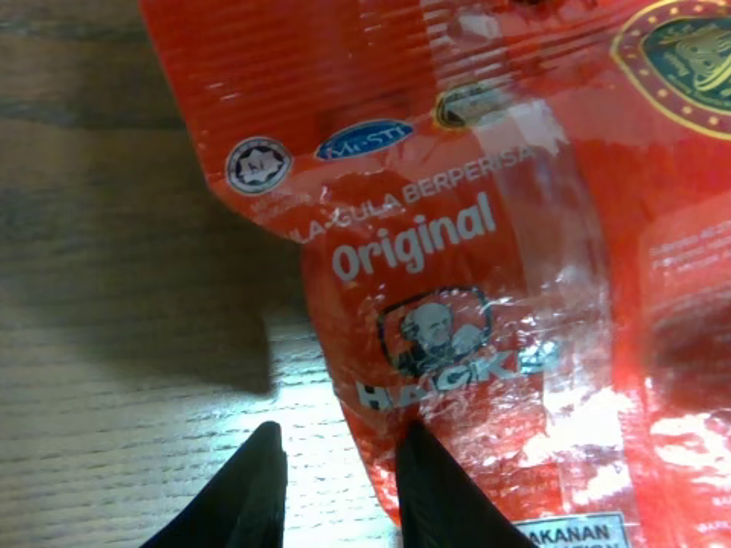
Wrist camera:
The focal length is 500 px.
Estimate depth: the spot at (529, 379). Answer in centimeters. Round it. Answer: approximately 8 centimeters
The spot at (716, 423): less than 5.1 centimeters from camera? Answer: no
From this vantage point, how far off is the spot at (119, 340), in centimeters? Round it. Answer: approximately 10 centimeters
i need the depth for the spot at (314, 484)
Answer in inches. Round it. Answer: approximately 4 inches
